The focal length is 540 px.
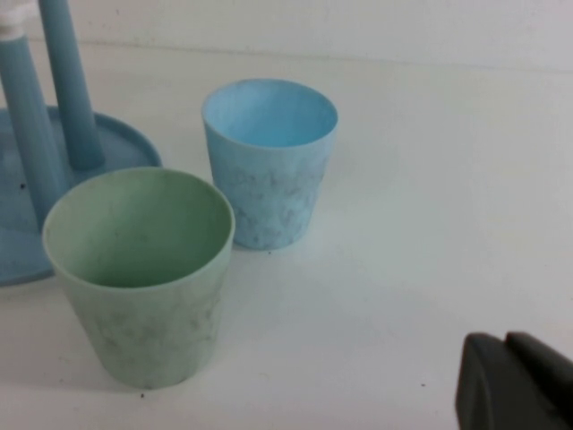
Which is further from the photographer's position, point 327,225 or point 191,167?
point 191,167

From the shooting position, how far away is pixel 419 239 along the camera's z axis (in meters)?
0.368

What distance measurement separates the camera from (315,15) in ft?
1.825

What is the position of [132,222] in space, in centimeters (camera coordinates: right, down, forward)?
(-7.5, -0.2, 26.9)

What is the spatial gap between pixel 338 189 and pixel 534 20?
1.058 ft

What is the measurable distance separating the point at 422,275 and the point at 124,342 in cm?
19.2

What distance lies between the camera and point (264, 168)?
0.291m

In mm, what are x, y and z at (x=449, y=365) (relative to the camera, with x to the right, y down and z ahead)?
(89, 74, 294)

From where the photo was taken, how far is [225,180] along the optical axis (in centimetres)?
31.1

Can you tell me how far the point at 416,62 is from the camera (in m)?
0.589

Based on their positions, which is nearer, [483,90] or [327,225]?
[327,225]

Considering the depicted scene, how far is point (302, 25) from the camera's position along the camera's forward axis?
56.3cm

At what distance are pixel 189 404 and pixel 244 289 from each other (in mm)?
79

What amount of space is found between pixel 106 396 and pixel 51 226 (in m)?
0.091

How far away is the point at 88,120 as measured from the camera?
0.375m

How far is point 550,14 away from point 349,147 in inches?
11.12

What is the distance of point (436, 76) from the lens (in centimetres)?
56.3

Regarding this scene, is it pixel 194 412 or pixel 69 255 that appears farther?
pixel 194 412

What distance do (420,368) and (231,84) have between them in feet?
0.643

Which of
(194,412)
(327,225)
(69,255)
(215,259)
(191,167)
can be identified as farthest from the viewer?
(191,167)

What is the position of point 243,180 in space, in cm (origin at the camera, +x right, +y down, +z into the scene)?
(-2.3, -2.6, 30.1)

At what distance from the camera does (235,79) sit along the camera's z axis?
534mm

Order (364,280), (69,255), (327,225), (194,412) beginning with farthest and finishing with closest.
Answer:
(327,225), (364,280), (194,412), (69,255)
